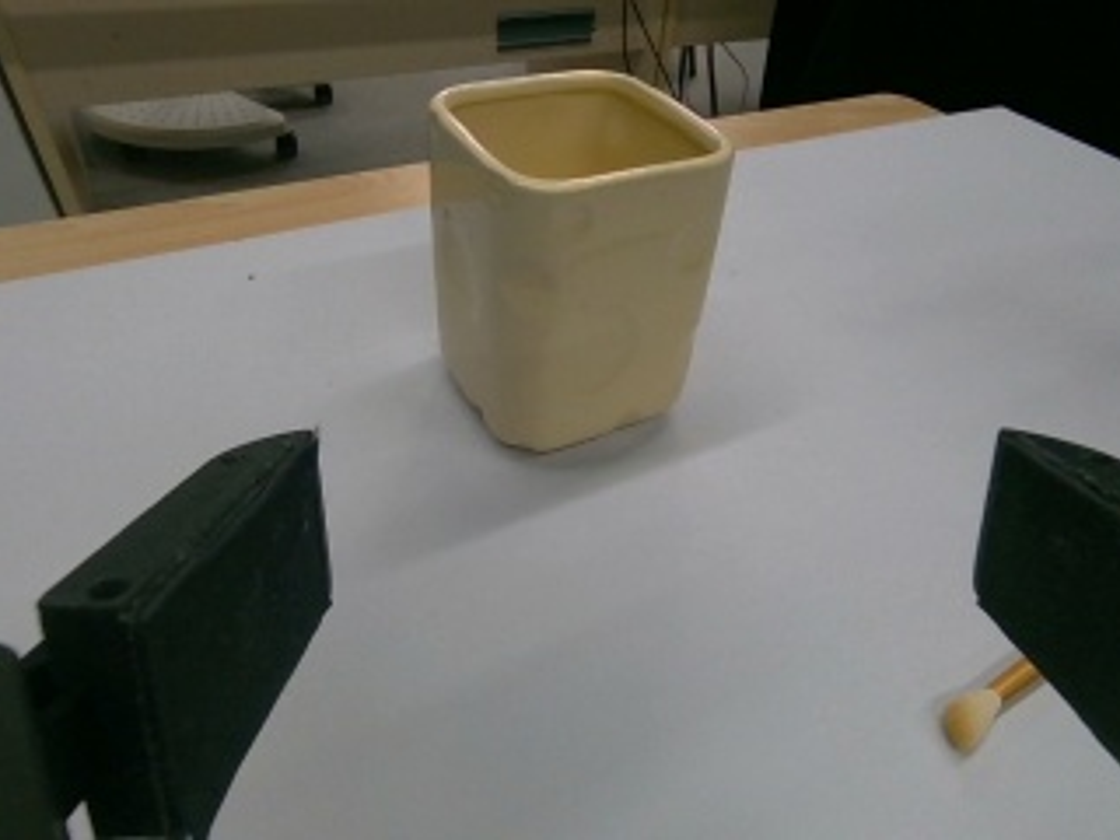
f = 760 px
Q1. If a person has spotted the cream square cup @ (x=551, y=232), is looking rightward in the picture the right advice for finding the brush @ (x=971, y=715)?
(A) no
(B) yes
A1. B

Q2. Were the wrist camera rolled upside down about its lens axis, would the brush @ (x=971, y=715) show up to the left or right of the cream square cup @ (x=551, y=232)?
(A) left
(B) right
A2. A

